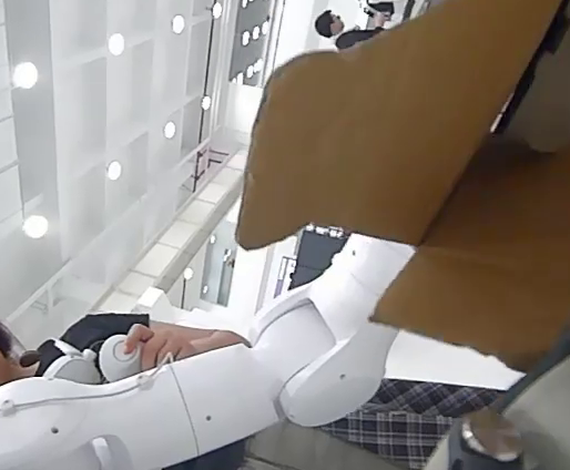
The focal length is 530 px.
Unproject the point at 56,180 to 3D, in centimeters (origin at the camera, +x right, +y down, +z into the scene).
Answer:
(-227.2, -55.0, 497.8)

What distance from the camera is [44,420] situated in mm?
417

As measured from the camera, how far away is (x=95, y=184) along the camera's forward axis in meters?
5.624

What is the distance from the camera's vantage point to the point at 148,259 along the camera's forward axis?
6.260 m

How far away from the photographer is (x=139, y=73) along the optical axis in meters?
5.836

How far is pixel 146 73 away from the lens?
233.41 inches

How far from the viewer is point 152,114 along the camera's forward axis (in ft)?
20.274

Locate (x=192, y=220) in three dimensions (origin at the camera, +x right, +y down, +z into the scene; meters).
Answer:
(-1.196, -0.190, 6.515)

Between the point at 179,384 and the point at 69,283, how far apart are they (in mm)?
5541

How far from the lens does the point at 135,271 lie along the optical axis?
243.88 inches

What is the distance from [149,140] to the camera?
6249mm

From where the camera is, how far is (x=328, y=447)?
66.0cm

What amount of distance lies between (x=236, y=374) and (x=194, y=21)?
668.9cm

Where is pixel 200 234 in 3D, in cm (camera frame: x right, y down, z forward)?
(-107.0, -1.1, 634.0)
